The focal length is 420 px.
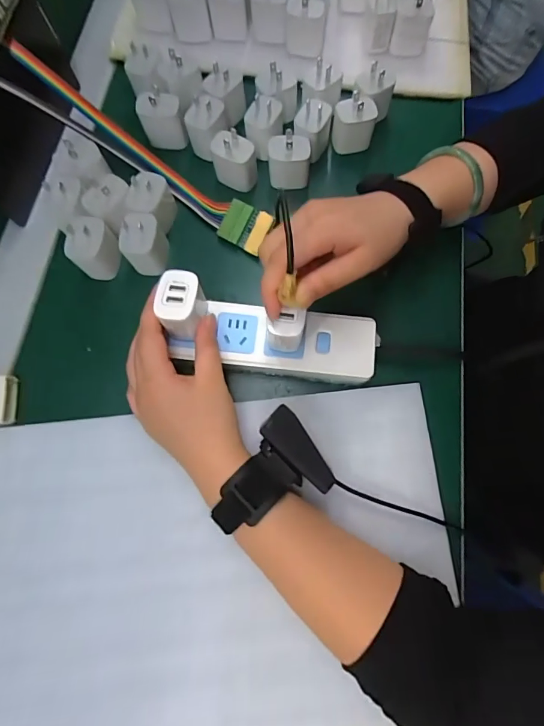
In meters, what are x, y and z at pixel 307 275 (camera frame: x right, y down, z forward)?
(0.027, -0.065, 0.294)

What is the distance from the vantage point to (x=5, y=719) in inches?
13.53

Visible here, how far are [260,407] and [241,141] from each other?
246 mm

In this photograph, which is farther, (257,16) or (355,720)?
(257,16)

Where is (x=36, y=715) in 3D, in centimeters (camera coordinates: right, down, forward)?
(-15.8, 23.7, 34.1)

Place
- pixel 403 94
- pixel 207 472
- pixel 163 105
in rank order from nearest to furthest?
1. pixel 207 472
2. pixel 163 105
3. pixel 403 94

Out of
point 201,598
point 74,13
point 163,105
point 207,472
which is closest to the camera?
point 207,472

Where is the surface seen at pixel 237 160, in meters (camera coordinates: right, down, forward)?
(-0.030, -0.192, 0.377)

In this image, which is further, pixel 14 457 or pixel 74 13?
pixel 74 13

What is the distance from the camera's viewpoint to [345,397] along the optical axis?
374 mm

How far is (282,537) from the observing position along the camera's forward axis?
0.314 metres

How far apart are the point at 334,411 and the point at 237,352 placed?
3.92 inches

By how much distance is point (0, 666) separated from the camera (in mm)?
351

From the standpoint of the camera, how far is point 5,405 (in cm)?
37.8

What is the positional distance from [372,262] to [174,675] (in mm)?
331

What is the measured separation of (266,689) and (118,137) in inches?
18.75

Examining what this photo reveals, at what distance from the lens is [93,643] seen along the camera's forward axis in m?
0.349

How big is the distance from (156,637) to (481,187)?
43.7 cm

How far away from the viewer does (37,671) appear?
0.348 meters

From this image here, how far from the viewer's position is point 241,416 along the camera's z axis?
37.2cm

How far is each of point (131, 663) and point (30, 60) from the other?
1.570ft

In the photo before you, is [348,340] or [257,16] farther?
[257,16]

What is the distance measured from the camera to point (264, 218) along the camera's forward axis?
0.389 meters
